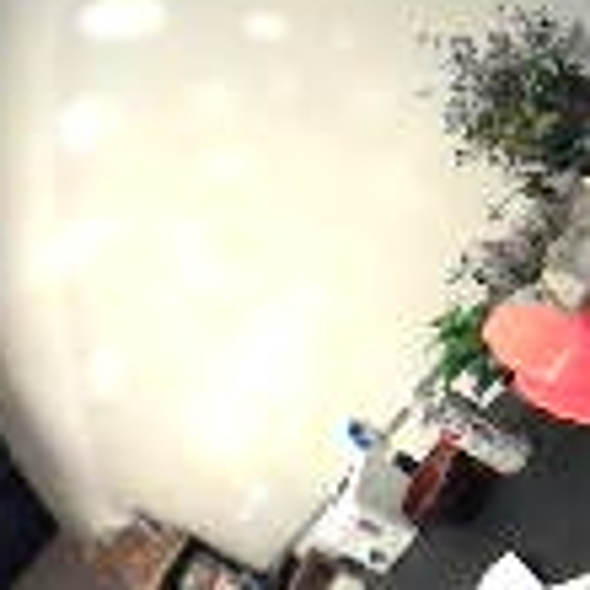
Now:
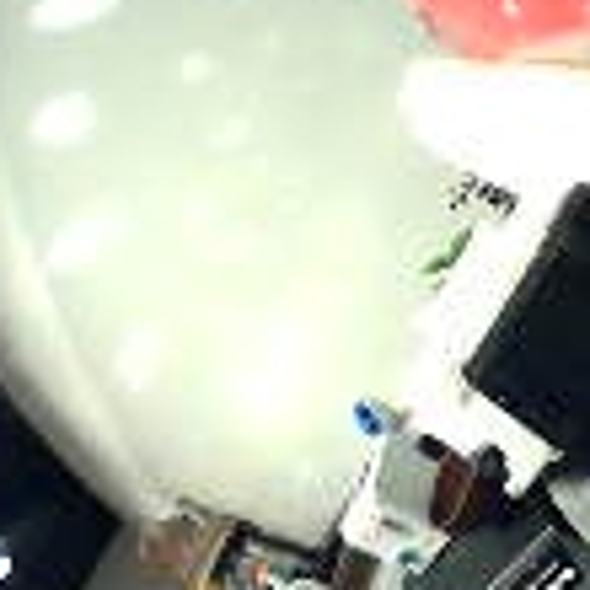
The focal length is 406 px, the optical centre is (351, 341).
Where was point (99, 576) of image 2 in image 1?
[28, 580]
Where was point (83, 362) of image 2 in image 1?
[73, 359]
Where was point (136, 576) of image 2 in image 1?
[70, 586]
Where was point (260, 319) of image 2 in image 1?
[266, 344]
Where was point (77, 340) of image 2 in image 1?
[74, 338]
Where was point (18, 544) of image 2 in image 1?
out of view
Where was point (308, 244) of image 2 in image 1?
[324, 289]
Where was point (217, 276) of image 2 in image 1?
[236, 302]
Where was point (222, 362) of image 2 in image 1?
[220, 377]
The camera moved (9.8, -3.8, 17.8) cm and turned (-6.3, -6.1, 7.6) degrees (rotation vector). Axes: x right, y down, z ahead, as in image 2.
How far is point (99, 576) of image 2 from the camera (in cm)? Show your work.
In image 1: (28, 580)
Lens distortion: too large to triangulate
Depth by eye ≈ 502.1 cm
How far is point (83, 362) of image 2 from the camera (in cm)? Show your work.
In image 1: (73, 359)
Lens distortion: too large to triangulate
Depth by eye ≈ 156.7 cm
